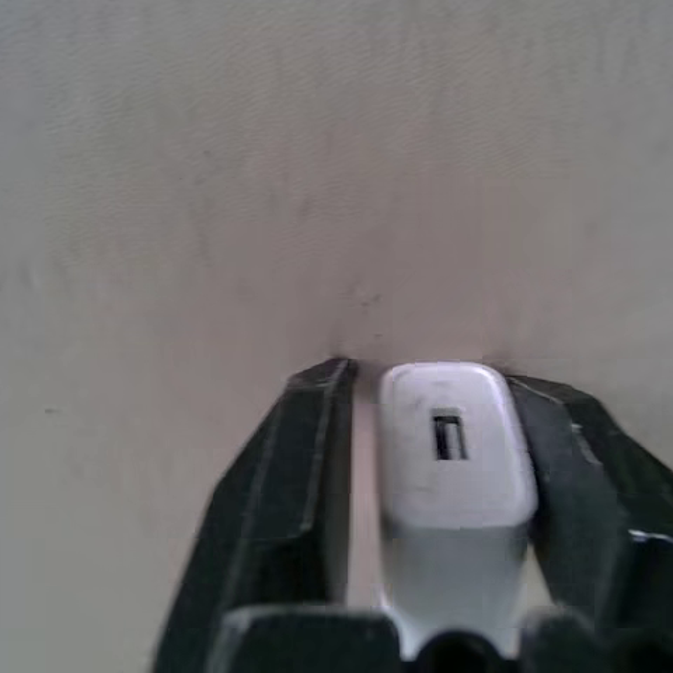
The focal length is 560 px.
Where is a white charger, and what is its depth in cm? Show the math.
Location: (456, 473)
Endpoints: (381, 510), (535, 504)
Size in the image = √((535 − 381)² + (510 − 504)²) = 154 px
True size ≈ 2.2 cm
Depth = focal length × true size / size in the image = 560 × 2.2 / 154 = 8.0 cm
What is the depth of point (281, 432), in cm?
7.4
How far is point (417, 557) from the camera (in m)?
0.080
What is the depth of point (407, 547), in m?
0.080
